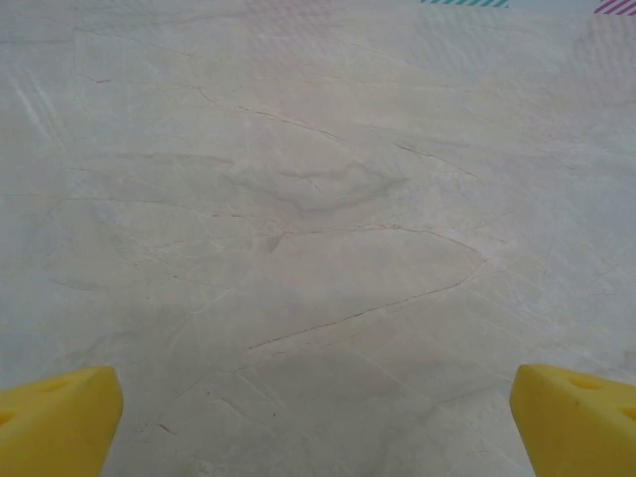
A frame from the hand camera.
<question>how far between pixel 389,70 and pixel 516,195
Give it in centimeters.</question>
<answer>approx 13.7 centimeters</answer>
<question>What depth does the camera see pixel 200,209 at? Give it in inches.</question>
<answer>Roughly 7.8 inches from the viewpoint.</answer>
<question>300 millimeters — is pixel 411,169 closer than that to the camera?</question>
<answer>Yes.</answer>
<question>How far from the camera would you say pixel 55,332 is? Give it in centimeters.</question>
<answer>Roughly 15.4 centimeters from the viewpoint.</answer>
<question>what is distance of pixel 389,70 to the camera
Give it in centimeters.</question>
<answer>Looks like 28.8 centimeters.</answer>
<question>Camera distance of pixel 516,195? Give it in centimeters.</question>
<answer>Roughly 21.6 centimeters.</answer>
